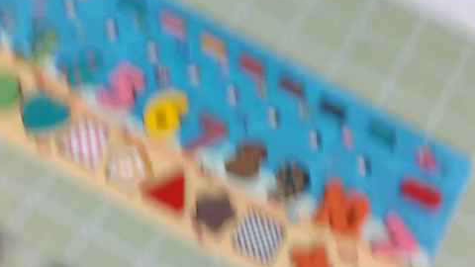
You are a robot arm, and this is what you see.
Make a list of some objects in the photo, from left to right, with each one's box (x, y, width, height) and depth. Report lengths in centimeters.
- teal oval puzzle piece: [22, 95, 48, 38], 46.7 cm
- checkered pentagon puzzle piece: [59, 118, 50, 51], 46.4 cm
- pink wooden puzzle piece: [96, 62, 49, 48], 48.3 cm
- red wooden puzzle piece: [142, 171, 43, 43], 45.9 cm
- yellow wooden puzzle piece: [143, 89, 45, 49], 47.8 cm
- checkered pentagon puzzle piece: [234, 209, 51, 58], 45.2 cm
- orange wooden puzzle piece: [315, 179, 55, 57], 46.6 cm
- pink wooden puzzle piece: [374, 212, 45, 46], 46.4 cm

